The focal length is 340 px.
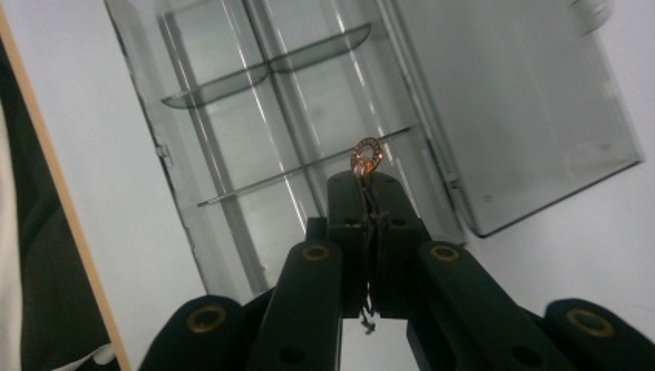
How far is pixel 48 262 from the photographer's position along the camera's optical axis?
0.783 ft

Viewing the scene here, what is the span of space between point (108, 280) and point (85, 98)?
112mm

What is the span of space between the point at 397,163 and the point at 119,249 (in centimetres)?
17.6

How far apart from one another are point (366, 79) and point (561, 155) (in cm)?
12.4

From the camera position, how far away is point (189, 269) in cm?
20.2

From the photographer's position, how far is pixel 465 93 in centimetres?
19.8

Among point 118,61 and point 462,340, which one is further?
point 118,61

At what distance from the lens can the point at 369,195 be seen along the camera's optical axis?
0.096 m

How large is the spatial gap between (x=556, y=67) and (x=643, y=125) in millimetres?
61

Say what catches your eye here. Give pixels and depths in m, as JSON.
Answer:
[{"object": "compartment box", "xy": [232, 192], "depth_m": 0.198}]

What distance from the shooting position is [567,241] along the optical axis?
197mm

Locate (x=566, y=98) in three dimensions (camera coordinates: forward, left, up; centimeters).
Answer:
(19.7, -14.3, 5.2)

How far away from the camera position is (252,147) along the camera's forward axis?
0.198 metres

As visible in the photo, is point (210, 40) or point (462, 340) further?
point (210, 40)

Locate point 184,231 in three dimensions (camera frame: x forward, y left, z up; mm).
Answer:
(202, 85, -27)

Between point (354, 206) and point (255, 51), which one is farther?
point (255, 51)

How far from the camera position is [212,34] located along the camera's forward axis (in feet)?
0.653

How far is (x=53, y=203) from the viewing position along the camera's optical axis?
229 millimetres
